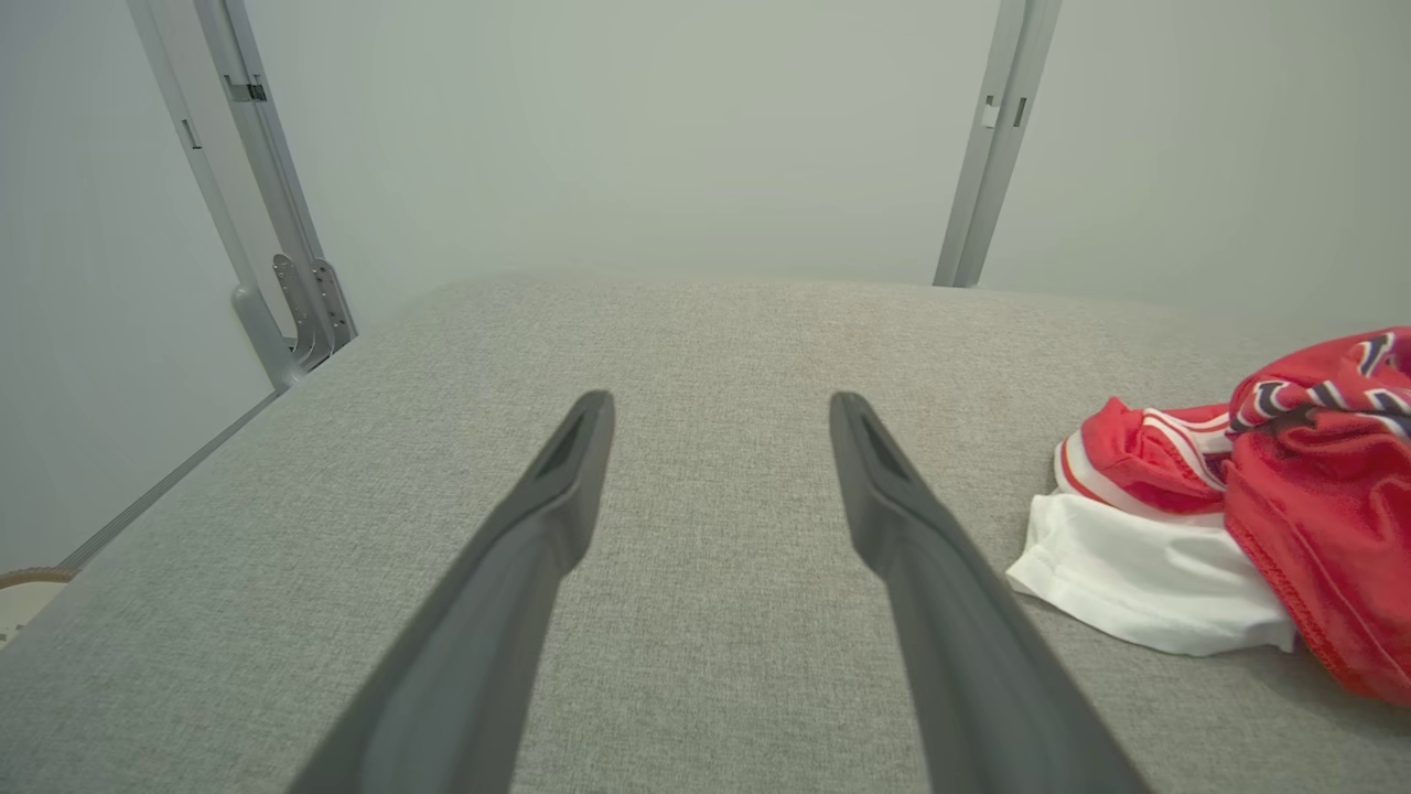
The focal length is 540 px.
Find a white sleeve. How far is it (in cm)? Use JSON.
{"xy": [1159, 580], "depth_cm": 19.8}
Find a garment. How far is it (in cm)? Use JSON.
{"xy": [1285, 455], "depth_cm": 20.4}
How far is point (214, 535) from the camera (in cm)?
23.2
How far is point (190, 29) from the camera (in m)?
0.60
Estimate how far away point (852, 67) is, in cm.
61.5
